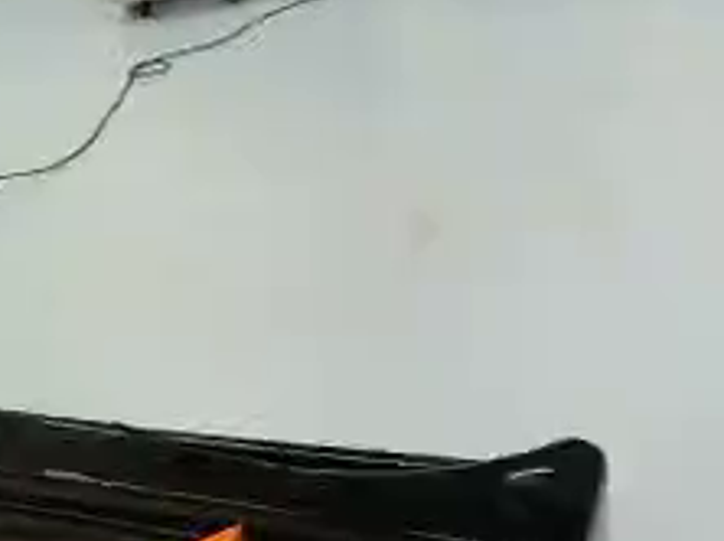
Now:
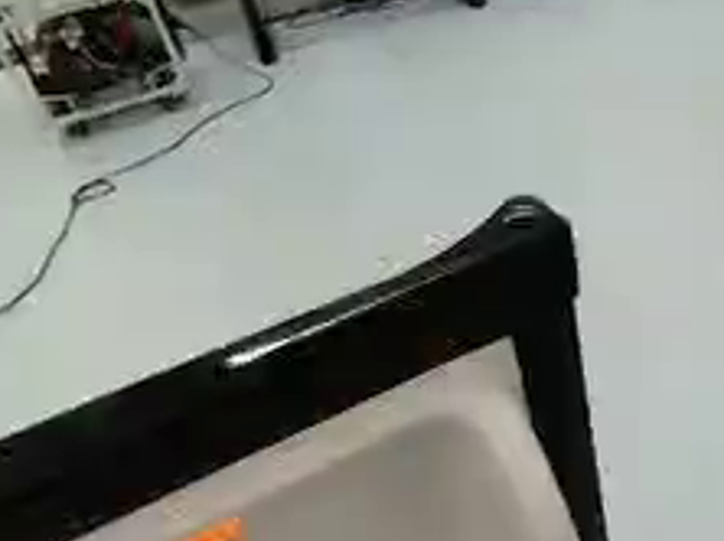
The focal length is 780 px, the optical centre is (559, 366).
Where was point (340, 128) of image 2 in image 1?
[392, 39]
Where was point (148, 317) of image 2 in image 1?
[186, 190]
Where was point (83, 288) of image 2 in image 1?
[129, 156]
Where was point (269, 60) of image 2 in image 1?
out of view
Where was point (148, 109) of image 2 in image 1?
out of view
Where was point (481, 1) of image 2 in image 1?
out of view
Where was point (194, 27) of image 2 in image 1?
out of view
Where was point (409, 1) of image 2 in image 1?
out of view
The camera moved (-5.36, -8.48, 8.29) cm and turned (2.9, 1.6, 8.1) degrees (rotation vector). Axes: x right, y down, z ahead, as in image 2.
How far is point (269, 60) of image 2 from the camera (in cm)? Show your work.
Same point in image 1: out of view, so can't triangulate
Depth ≈ 301.2 cm
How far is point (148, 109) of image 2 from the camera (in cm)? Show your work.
Same point in image 1: out of view, so can't triangulate
Depth ≈ 277.5 cm
